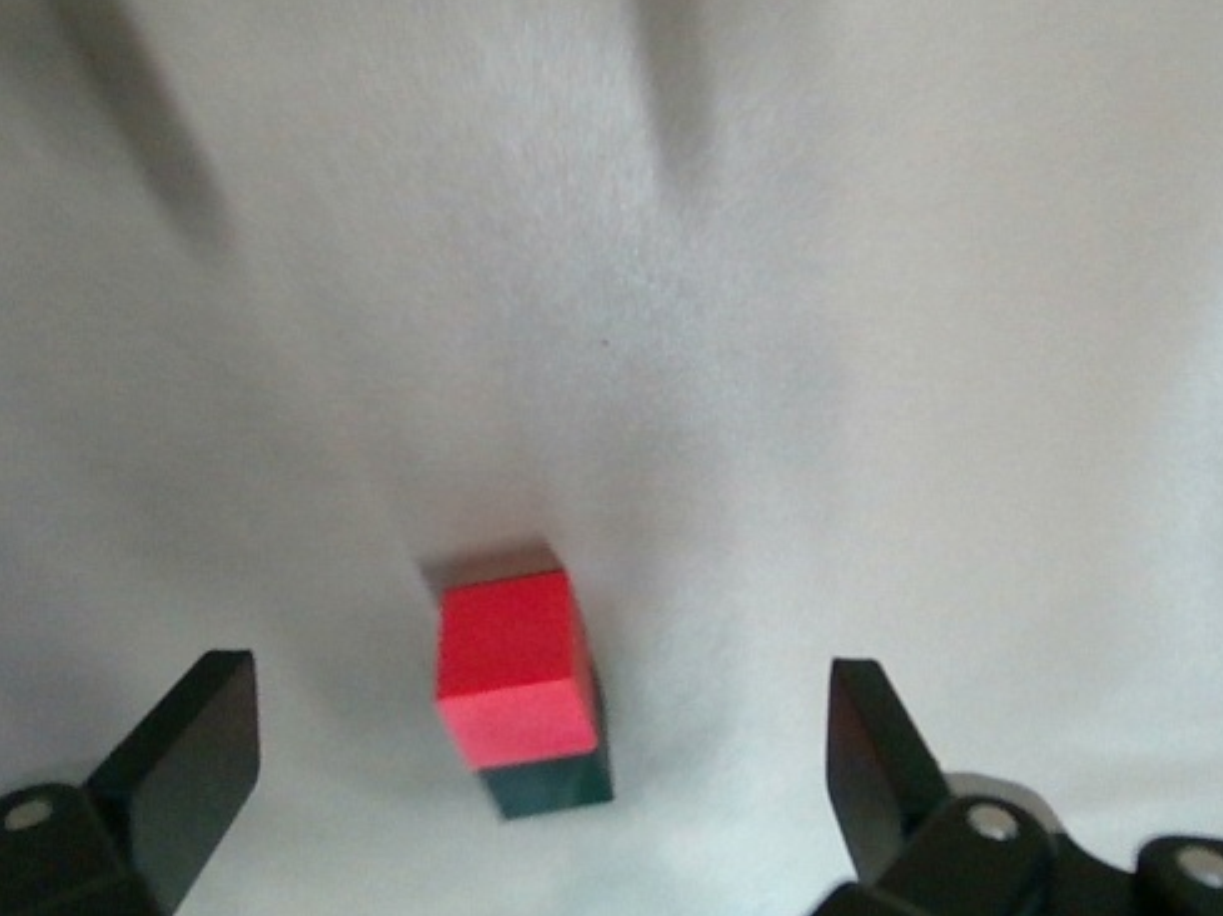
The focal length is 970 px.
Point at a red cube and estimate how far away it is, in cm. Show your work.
Position in the image: (516, 704)
Opposite edges: (497, 582), (525, 760)
Apparent size = sqrt((525 - 497)**2 + (760 - 582)**2) = 180 px
True size ~ 4.7 cm
Depth = focal length * true size / apparent size = 970 * 4.7 / 180 = 25.3 cm
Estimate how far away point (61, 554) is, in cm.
23.9
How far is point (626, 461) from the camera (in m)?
0.238
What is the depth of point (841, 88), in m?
0.177
